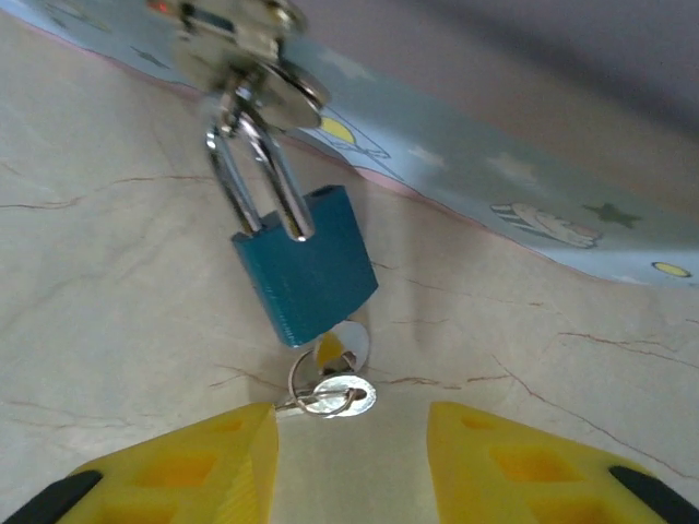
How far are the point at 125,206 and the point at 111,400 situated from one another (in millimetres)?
47

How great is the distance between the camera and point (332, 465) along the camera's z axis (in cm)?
10.1

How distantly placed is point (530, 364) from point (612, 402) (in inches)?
0.81

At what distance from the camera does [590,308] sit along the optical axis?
0.098 metres

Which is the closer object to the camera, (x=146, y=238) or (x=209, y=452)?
(x=209, y=452)

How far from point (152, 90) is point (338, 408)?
88 millimetres

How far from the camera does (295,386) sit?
10.1 cm

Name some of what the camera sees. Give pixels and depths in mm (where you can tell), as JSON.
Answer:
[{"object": "key", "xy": [347, 349], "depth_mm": 100}, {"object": "pale blue cartoon-printed tin", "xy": [492, 175]}, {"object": "small teal padlock", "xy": [306, 273], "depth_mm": 82}]

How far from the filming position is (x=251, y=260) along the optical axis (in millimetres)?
78

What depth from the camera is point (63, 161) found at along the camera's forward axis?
0.341 feet

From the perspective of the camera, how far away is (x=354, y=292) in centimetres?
8.9

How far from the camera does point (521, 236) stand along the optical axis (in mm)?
90

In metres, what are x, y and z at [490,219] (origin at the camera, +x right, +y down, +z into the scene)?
(0.030, -0.009, 0.088)

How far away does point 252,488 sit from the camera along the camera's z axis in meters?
0.075

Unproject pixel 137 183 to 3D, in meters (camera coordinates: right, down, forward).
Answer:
(-0.050, -0.019, 0.103)

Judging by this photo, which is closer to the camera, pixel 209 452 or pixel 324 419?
pixel 209 452

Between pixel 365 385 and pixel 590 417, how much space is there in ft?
0.172

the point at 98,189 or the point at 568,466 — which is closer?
the point at 568,466
